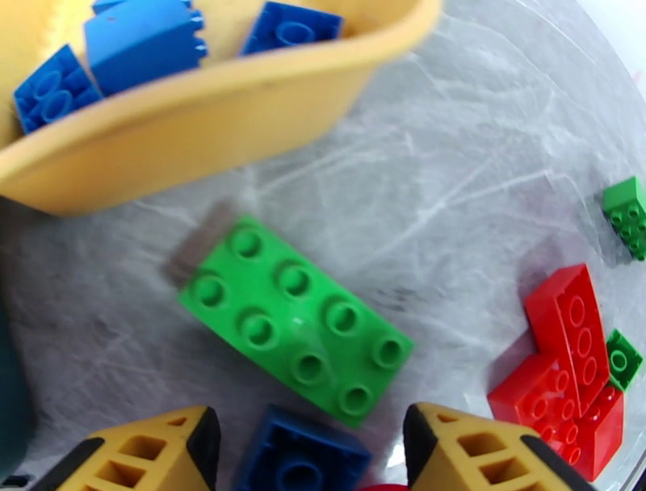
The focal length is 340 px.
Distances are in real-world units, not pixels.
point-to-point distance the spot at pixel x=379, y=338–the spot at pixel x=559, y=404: 9 centimetres
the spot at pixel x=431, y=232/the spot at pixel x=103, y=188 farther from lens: the spot at pixel x=431, y=232
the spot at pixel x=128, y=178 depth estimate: 8 centimetres
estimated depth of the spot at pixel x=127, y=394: 9 centimetres
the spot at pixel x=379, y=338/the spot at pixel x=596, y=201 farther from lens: the spot at pixel x=596, y=201
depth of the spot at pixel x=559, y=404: 10 centimetres
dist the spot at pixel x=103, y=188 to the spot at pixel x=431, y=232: 11 centimetres
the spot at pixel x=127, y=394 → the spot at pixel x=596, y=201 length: 26 centimetres
